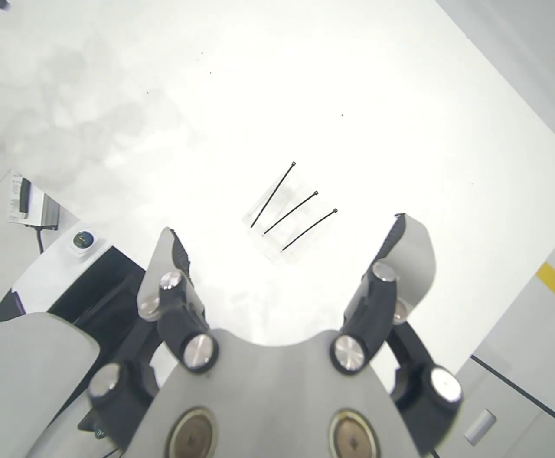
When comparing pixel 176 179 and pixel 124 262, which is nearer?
pixel 176 179

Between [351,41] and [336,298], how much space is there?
0.38m

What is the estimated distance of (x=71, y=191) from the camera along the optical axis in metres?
0.26

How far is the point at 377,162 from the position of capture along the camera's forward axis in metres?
0.30

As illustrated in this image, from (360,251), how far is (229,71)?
327mm

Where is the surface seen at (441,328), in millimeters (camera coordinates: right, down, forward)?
(267, 180, 326)

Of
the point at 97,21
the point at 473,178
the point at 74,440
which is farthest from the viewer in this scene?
the point at 74,440

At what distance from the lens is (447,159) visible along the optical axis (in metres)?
0.31

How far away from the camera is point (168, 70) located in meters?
0.27

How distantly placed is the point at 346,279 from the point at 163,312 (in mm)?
284

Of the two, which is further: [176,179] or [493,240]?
[493,240]

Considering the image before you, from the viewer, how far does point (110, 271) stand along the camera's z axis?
55.2cm

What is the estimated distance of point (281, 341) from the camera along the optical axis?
0.995 ft

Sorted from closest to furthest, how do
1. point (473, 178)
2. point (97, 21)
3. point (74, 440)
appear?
point (97, 21) → point (473, 178) → point (74, 440)

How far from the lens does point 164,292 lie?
79 millimetres

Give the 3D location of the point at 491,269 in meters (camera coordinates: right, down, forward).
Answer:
(0.354, 0.083, 0.328)

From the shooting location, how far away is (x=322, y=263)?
30.3 cm

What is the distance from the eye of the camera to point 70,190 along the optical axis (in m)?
0.26

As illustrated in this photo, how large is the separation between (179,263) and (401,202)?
324 millimetres

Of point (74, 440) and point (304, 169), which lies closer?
point (304, 169)

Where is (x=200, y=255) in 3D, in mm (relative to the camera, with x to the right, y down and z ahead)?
(-118, 52, 285)

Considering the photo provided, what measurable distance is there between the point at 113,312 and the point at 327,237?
0.59m

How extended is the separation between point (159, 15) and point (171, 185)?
0.756 ft
